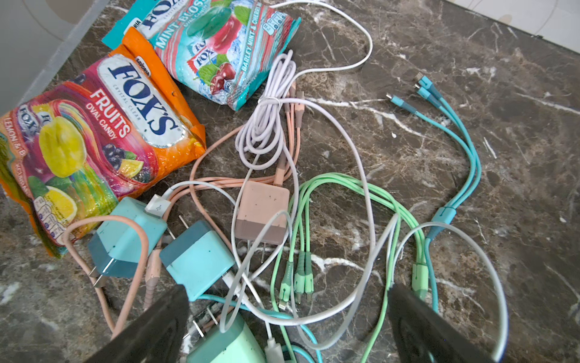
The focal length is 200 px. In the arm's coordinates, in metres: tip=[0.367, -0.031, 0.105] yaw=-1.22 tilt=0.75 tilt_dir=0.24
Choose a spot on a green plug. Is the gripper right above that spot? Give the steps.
Green plug: pixel (287, 281)
Spot straight below the gripper: (274, 272)
Gap right in the picture ≈ 0.011 m
Gap up in the picture ≈ -0.007 m
Picture right, in the arm's axes = (cos(yaw), sin(yaw)) = (cos(-1.22), sin(-1.22)) = (0.344, -0.939)
Picture up, in the arm's axes = (-sin(yaw), cos(yaw)) = (0.939, 0.344)
Move = gap right * picture right + gap up * picture up = 0.011 * (0.344, -0.939) + (-0.007) * (0.939, 0.344) = (-0.003, -0.013) m
Target = tip + move = (0.367, -0.031) + (-0.003, -0.013) = (0.364, -0.044) m
Length of the move = sqrt((-0.003)^2 + (-0.013)^2) = 0.013 m
Lined up (within 0.02 m)? 0.013 < 0.02, so yes
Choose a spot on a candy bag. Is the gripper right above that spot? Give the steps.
Candy bag: pixel (97, 138)
Spot straight below the gripper: (274, 272)
Gap right in the picture ≈ -0.152 m
Gap up in the picture ≈ 0.103 m
Picture right, in the arm's axes = (cos(yaw), sin(yaw)) = (cos(-1.22), sin(-1.22)) = (0.344, -0.939)
Picture up, in the arm's axes = (-sin(yaw), cos(yaw)) = (0.939, 0.344)
Move = gap right * picture right + gap up * picture up = -0.152 * (0.344, -0.939) + 0.103 * (0.939, 0.344) = (0.044, 0.178) m
Target = tip + move = (0.367, -0.031) + (0.044, 0.178) = (0.411, 0.147) m
Length of the move = sqrt(0.044^2 + 0.178^2) = 0.183 m
Lined up (within 0.02 m)? 0.183 >= 0.02, so no
